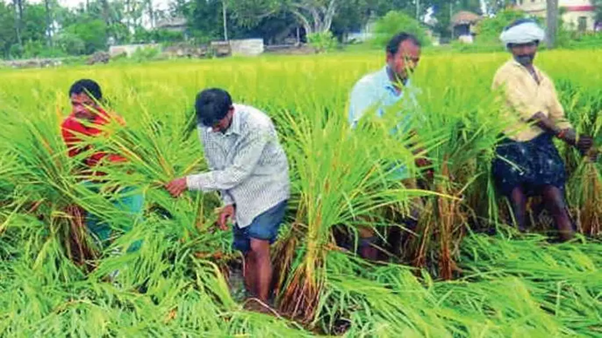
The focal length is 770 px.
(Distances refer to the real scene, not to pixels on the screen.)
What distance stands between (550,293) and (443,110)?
93 centimetres

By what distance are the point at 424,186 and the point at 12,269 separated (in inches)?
78.2

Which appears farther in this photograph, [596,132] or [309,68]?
[309,68]

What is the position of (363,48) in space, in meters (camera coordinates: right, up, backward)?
(2.85, 5.49, -34.91)

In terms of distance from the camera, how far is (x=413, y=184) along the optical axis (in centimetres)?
339

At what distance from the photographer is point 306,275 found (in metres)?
3.29

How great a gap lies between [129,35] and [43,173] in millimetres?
47766

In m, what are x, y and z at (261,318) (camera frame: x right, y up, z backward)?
(-0.16, -0.60, -3.05)

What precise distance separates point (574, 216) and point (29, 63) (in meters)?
30.9

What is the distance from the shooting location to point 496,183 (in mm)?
4000

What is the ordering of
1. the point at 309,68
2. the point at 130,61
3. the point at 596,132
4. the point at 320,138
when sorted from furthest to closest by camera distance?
the point at 130,61 > the point at 309,68 > the point at 596,132 > the point at 320,138

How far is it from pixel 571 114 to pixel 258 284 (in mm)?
2132

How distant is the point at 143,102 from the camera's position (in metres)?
4.22

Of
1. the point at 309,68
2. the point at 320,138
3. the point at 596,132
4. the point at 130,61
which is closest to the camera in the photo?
the point at 320,138

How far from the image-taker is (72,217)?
3742 mm

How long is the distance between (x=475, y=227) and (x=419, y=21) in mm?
49345

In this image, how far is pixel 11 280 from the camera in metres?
3.54

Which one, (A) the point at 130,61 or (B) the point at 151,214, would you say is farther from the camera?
(A) the point at 130,61

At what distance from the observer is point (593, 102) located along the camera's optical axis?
170 inches

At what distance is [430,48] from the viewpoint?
2892 centimetres

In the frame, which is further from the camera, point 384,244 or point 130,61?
point 130,61

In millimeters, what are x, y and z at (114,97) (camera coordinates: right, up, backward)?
(-1175, 449, -4832)

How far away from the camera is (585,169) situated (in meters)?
4.16
